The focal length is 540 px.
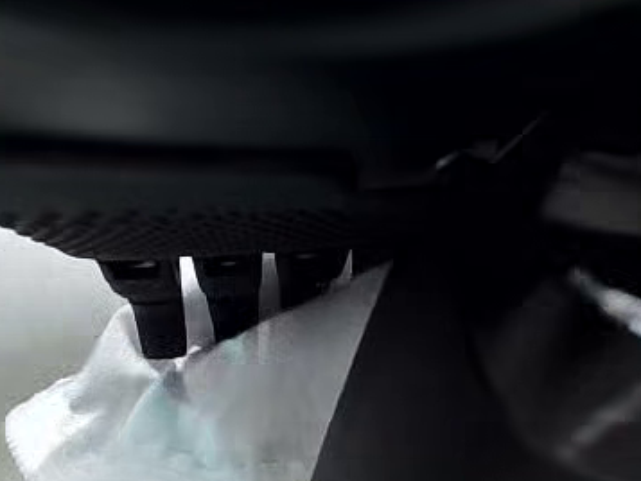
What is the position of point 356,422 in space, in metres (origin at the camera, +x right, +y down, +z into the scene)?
(0.006, 0.032, 0.092)

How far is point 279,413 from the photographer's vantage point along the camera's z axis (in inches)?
4.64

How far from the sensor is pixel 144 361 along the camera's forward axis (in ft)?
0.48

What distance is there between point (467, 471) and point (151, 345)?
0.319ft

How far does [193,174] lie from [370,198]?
24mm

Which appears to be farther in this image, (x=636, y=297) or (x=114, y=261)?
(x=114, y=261)

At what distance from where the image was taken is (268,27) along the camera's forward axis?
5.7 cm

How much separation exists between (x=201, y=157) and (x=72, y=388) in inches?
4.40

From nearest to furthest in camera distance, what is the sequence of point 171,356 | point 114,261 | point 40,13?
1. point 40,13
2. point 114,261
3. point 171,356

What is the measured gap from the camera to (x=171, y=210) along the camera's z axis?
7.6 cm

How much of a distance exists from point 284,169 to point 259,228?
1.9 cm

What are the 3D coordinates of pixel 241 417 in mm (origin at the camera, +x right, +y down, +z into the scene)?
(-19, 42, 124)

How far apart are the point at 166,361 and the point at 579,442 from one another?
10.8cm

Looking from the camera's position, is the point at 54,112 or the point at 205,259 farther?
the point at 205,259

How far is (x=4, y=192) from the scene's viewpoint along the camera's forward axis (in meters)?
0.07

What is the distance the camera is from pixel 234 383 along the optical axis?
0.13m

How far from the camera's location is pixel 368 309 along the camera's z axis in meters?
0.10

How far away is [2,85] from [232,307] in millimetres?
89

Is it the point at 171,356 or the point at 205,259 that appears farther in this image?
the point at 171,356

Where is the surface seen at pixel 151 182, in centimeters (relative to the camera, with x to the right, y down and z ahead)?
(-2.2, -0.7, 6.9)

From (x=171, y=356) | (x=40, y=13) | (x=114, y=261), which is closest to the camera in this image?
(x=40, y=13)

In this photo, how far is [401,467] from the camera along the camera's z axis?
8.5 centimetres

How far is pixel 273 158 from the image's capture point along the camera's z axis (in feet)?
0.22
